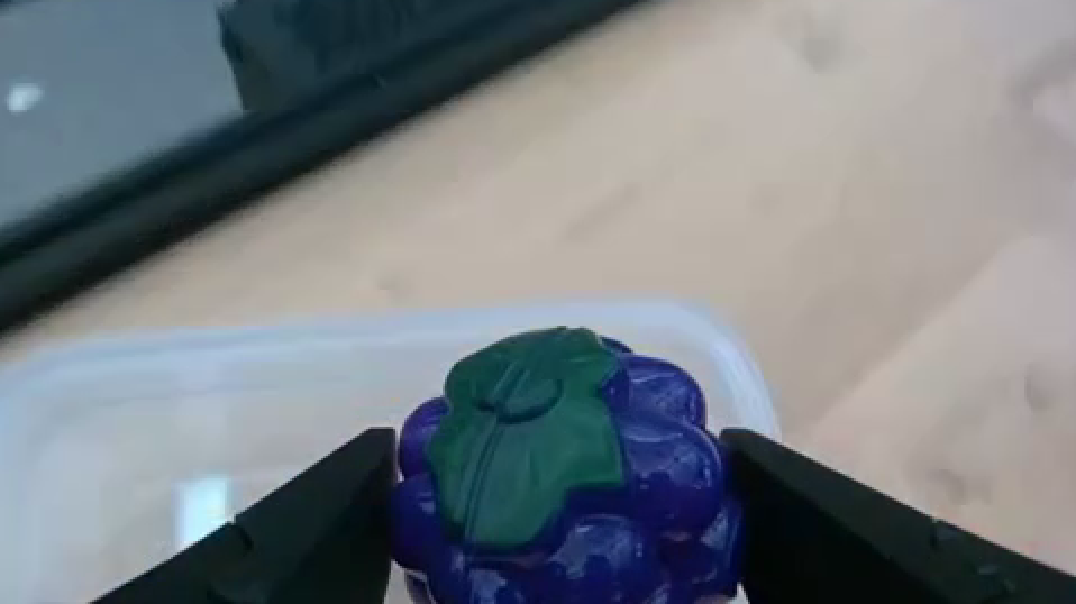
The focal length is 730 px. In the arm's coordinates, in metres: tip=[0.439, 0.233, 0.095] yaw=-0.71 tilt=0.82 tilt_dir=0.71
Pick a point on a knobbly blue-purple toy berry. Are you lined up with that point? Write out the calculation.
Knobbly blue-purple toy berry: at (567, 515)
Where the gripper would land if lowered vertically: (567, 468)
Gap right in the picture ~ -0.007 m
Gap up in the picture ~ -0.013 m
Picture right, in the arm's axes = (cos(yaw), sin(yaw)) = (cos(-0.71), sin(-0.71)) = (0.758, -0.652)
Picture up, in the arm's axes = (-sin(yaw), cos(yaw)) = (0.652, 0.758)
Move = gap right * picture right + gap up * picture up = -0.007 * (0.758, -0.652) + (-0.013) * (0.652, 0.758) = (-0.014, -0.005) m
Goal = tip + move = (0.439, 0.233) + (-0.014, -0.005) = (0.425, 0.228) m
Distance to move = sqrt((-0.014)**2 + (-0.005)**2) = 0.015 m
Lined up (within 0.02 m)? 0.015 < 0.02, so yes
